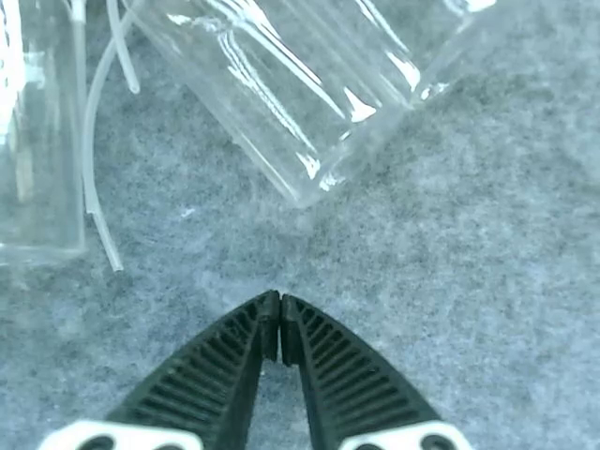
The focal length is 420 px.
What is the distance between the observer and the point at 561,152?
0.135 metres

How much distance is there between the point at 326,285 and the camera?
0.135 m

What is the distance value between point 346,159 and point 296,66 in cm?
3.8

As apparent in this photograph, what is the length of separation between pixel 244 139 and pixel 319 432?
3.80 inches

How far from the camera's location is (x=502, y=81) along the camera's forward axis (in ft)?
0.459

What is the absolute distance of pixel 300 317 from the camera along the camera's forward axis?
114 millimetres

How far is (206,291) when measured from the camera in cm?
13.8

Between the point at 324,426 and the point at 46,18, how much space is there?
0.172 m

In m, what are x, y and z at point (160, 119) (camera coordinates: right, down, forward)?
(-0.052, -0.037, 0.148)

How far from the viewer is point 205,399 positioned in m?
0.086

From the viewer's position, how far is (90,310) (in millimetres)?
140

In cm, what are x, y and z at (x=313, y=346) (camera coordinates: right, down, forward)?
(0.1, 3.0, 10.6)

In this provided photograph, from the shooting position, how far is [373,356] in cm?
9.8

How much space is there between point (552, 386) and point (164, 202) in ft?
0.442

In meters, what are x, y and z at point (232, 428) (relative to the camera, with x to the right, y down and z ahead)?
(-0.016, 0.040, 0.084)

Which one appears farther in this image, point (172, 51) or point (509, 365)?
point (172, 51)

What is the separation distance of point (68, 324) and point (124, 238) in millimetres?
33

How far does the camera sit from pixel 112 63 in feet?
0.501

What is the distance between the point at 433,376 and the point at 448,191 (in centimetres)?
5.8
